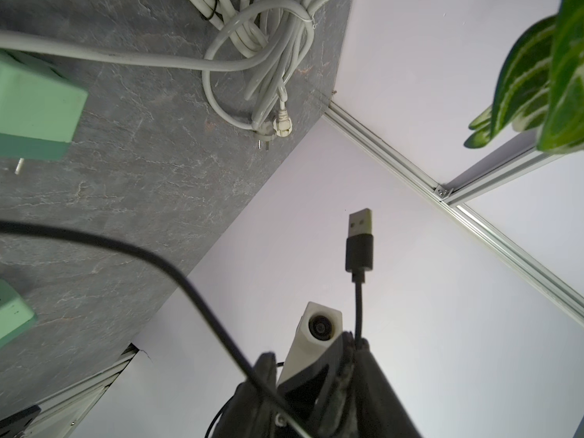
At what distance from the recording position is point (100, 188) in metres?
0.240

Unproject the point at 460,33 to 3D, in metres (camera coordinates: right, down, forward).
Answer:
(0.255, -0.262, 0.374)

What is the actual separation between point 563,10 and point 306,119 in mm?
523

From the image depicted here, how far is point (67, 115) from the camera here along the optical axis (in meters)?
0.160

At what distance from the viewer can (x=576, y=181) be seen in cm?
41.4

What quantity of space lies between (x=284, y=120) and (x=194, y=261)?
0.318 meters

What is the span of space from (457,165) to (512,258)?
283 millimetres

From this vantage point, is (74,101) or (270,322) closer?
(74,101)

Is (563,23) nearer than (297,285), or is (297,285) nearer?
(563,23)

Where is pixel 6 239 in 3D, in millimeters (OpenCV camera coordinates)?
(-202, 13, 202)

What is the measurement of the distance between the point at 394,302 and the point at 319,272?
7.69 inches

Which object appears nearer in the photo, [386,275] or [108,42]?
[108,42]

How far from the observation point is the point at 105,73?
0.598 ft

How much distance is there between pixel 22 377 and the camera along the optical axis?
1.037 feet

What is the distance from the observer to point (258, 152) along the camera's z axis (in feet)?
1.552

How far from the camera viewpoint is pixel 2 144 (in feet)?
0.483

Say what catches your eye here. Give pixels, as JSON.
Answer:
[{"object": "plug", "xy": [359, 243]}]

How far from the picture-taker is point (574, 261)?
54.3cm
